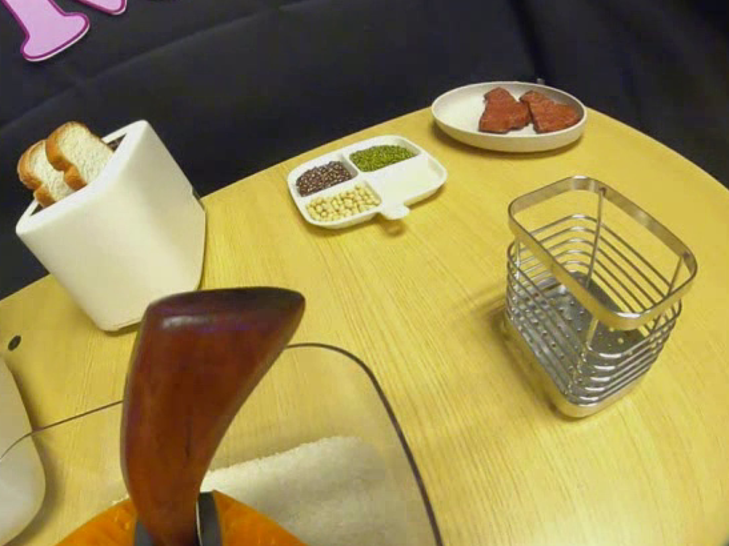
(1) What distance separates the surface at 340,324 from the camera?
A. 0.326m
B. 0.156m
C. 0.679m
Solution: A
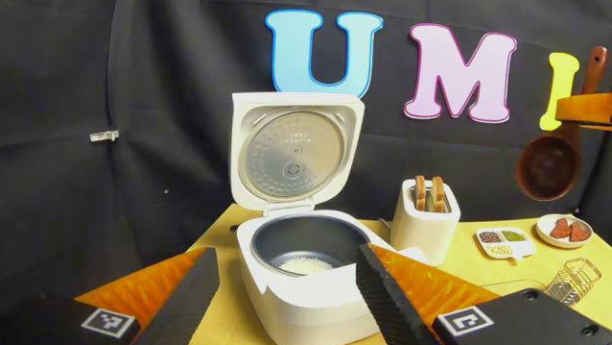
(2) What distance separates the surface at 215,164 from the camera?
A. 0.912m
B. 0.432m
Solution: A
